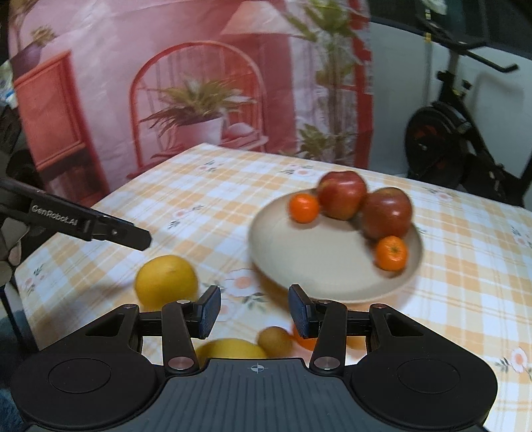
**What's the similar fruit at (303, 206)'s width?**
Approx. 3.9 centimeters

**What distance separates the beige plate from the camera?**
Approx. 26.1 centimeters

